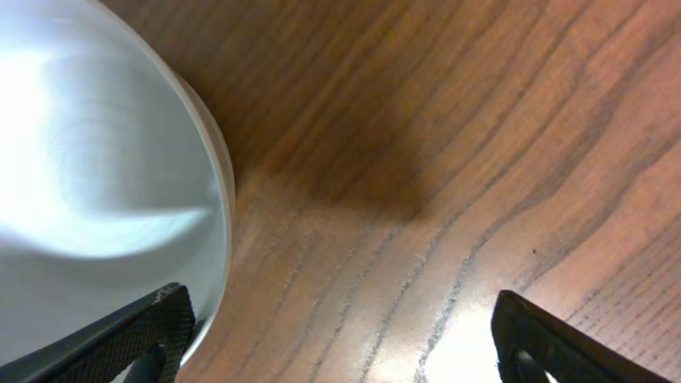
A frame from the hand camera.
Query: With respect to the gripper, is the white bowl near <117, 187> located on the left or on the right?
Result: left
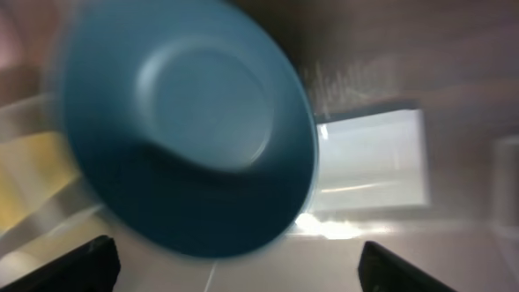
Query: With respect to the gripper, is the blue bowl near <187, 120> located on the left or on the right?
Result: left
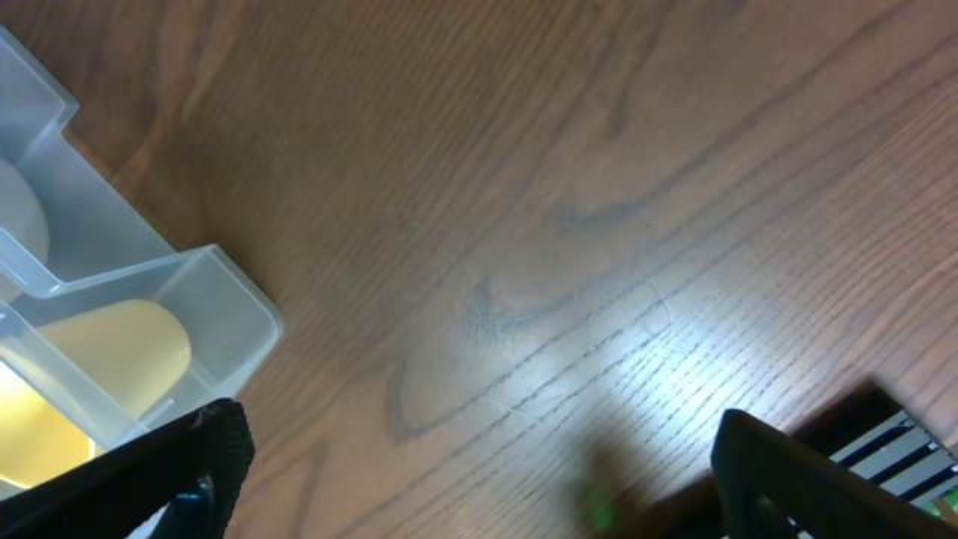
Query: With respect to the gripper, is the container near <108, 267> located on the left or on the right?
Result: left
